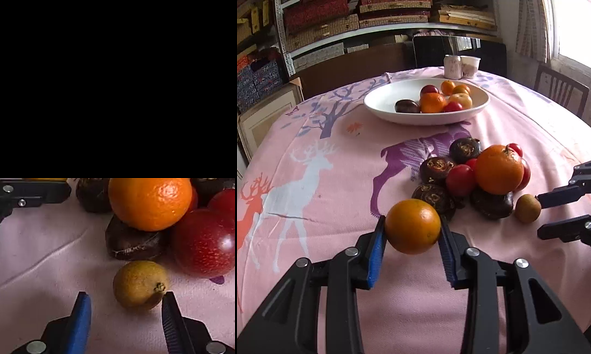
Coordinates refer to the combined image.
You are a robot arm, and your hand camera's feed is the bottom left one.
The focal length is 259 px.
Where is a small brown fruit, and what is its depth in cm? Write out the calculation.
Location: (141, 285)
Opposite edges: (122, 307), (156, 263)
Apparent size = √((156 − 122)² + (307 − 263)²) = 56 px
Actual size ≈ 2.9 cm
Distance from the camera = focal length × actual size ÷ apparent size = 259 × 2.9 ÷ 56 = 13.4 cm
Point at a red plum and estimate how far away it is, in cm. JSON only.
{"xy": [206, 242], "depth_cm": 12.6}
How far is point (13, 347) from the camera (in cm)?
12.7
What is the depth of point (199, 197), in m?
0.177
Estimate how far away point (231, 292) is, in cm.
13.5
